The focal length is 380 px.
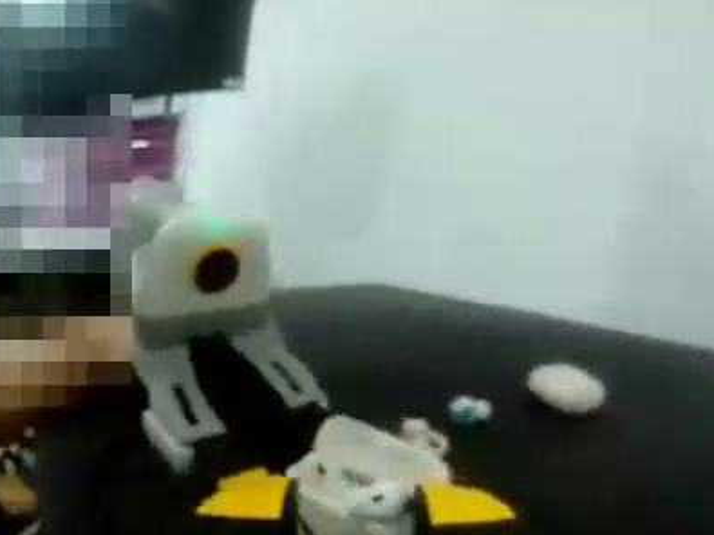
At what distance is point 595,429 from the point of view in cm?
21.6

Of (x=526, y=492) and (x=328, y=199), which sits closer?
(x=526, y=492)

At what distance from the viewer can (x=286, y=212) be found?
1178 mm

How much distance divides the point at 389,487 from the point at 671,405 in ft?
0.980

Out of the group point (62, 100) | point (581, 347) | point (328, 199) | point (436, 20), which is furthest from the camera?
point (328, 199)

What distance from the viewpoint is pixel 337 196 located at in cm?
100.5

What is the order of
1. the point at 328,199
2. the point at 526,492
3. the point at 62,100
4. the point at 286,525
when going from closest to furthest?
1. the point at 286,525
2. the point at 526,492
3. the point at 62,100
4. the point at 328,199

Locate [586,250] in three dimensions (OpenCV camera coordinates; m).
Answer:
(0.390, -0.038, 0.569)

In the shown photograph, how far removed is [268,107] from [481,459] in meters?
1.279

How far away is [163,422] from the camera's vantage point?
0.140 metres

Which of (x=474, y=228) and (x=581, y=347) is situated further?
(x=474, y=228)

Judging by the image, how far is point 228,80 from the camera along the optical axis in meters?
0.592

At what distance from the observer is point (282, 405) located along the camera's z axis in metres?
0.174

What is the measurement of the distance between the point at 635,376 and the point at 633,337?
8.15 inches

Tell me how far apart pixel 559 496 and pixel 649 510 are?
5.5cm

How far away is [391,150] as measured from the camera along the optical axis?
0.861 meters

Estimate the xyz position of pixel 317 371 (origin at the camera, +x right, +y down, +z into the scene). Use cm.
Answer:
(-3.6, 9.3, 33.3)

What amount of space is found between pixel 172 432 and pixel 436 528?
11.7 cm

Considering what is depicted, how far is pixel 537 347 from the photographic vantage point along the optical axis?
16.28 inches

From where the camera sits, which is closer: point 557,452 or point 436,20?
point 557,452

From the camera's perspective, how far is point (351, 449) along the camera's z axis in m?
0.136

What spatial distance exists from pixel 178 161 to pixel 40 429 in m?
0.581

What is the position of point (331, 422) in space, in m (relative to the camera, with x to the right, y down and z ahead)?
(-0.011, 0.064, 0.150)
